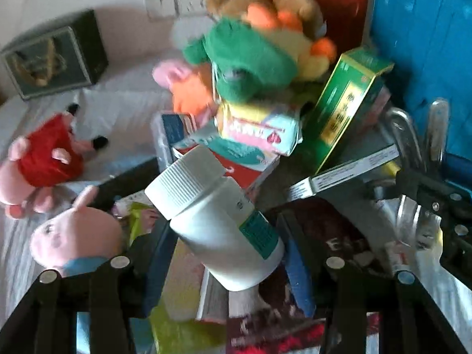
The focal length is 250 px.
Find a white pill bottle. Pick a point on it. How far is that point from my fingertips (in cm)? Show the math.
Where the fingertips would meet: pixel (225, 215), depth ≈ 13.1 cm
White pill bottle: pixel (204, 204), depth ≈ 9.0 cm
Ahead = object depth − fingertip depth = 9.0 − 13.1 = -4.1 cm
Right of the fingertips ≈ -0.7 cm
Down from the fingertips ≈ -1.5 cm
Straight-line distance = √(ahead² + right² + down²) = √((-4.1)² + (-0.7)² + (-1.5)²) = 4.4 cm
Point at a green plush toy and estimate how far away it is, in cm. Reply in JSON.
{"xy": [252, 66], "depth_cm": 24.4}
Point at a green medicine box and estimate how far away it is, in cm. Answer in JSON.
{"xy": [354, 85], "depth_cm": 25.6}
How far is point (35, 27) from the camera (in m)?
0.486
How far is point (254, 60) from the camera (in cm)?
24.3
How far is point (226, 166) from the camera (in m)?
0.271
